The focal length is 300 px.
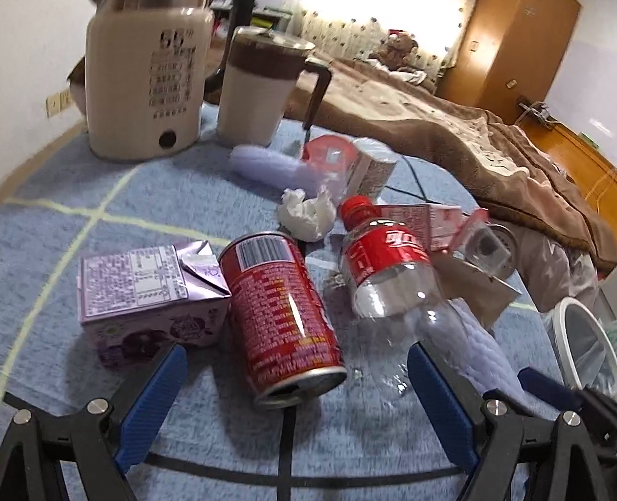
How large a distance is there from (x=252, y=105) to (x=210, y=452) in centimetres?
31.2

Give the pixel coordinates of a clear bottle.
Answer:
(388, 276)

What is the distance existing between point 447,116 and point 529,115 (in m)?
0.794

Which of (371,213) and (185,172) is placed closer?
(371,213)

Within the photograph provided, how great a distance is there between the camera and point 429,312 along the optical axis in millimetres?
158

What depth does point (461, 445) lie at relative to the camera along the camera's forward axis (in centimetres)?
6.4

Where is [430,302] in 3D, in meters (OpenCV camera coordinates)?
(0.070, 0.029, 0.161)

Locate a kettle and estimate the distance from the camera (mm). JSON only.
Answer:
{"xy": [148, 81], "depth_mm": 217}

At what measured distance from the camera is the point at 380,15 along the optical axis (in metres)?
1.983

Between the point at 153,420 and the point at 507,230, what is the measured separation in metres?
0.260

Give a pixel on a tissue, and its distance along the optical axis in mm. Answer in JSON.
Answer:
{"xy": [305, 213], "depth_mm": 225}

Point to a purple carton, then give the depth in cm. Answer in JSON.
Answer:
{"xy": [148, 296], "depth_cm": 11.3}

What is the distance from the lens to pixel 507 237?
0.687 feet

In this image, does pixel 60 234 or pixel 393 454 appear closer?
pixel 393 454

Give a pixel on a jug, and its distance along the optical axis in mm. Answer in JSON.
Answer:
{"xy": [261, 86], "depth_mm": 278}

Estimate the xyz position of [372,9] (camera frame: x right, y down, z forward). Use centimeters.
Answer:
(58.2, -210.3, 195.5)

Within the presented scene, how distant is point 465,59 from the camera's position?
1.867 m

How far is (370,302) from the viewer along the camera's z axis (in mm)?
172

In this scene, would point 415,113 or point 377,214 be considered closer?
point 377,214

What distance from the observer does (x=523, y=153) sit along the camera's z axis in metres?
1.269

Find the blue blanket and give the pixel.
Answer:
[56,413]

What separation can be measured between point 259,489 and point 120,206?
22.4cm

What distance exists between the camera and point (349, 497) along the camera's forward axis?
115mm
